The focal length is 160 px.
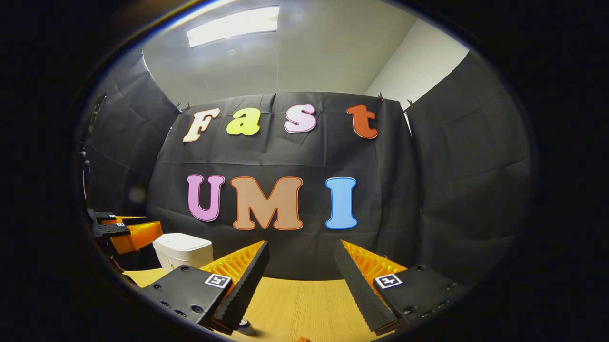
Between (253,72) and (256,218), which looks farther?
(253,72)

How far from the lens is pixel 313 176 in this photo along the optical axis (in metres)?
0.818

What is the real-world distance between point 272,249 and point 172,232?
0.729 m

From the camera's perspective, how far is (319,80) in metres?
1.928

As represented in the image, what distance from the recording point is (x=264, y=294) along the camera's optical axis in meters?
0.555

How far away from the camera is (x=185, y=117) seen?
1031 mm

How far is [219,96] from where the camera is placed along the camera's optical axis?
2.065 m

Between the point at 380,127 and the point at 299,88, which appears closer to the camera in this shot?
the point at 380,127

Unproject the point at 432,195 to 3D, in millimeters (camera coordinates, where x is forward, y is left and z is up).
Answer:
(682, -787, -62)

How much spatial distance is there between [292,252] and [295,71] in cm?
248.6

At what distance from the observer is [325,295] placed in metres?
0.570

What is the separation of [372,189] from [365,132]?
0.426 meters

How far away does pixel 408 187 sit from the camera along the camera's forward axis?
30.45 inches

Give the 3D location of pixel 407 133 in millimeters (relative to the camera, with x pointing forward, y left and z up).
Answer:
(872, -778, 434)

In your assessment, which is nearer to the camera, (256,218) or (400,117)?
(256,218)

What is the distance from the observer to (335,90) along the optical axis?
212.5 cm

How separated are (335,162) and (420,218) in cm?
66.6

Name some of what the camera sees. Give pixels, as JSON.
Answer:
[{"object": "table", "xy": [304, 304]}, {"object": "bin", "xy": [183, 249]}]
